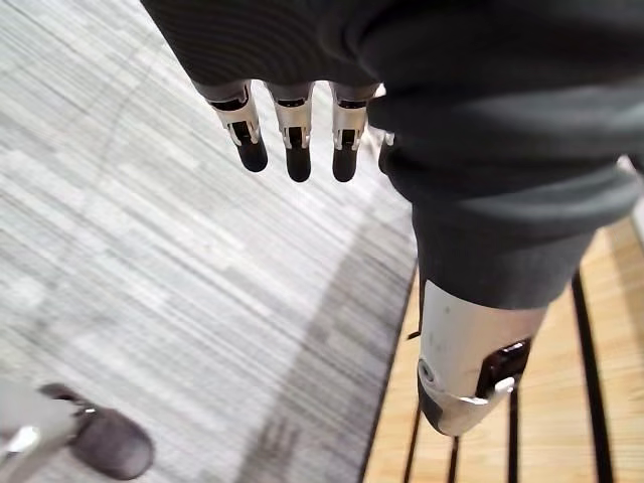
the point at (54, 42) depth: 734 mm
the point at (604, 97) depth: 46 mm
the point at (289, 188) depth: 893 mm
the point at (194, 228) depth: 696 mm
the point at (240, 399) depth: 554 mm
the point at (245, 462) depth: 508 mm
